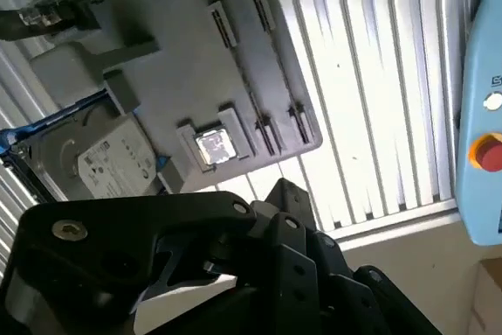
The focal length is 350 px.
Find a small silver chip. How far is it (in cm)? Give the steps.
Location: (216, 148)
Edge pixels: (209, 131), (222, 162)
Apparent size = √((222 − 209)² + (162 − 131)²) = 34 px
Physical size ≈ 3.5 cm
Depth = focal length × physical size ÷ apparent size = 350 × 3.5 ÷ 34 = 36.0 cm
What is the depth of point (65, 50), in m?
0.194
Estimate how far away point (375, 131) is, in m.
0.364
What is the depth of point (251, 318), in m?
0.079
